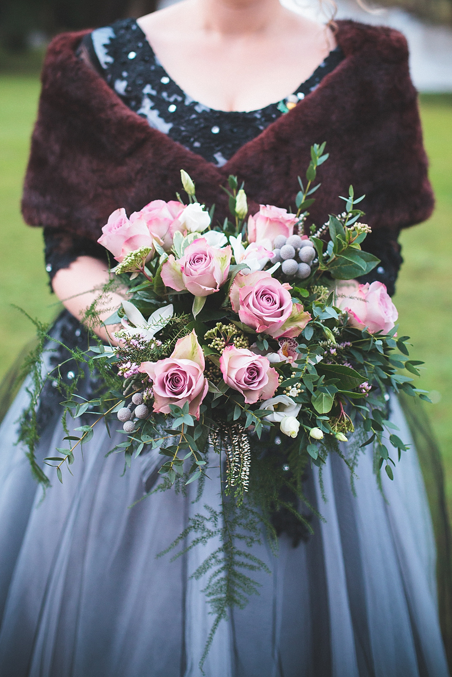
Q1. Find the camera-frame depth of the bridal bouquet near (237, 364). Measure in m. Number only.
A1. 0.761

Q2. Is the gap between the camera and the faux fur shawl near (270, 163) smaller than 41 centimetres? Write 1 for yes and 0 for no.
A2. 0

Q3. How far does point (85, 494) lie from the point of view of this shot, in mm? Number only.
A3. 975

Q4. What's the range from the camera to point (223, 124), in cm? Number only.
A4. 102.9

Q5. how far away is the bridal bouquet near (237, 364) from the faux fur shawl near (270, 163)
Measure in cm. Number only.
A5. 33.6

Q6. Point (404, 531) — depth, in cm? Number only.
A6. 102.0

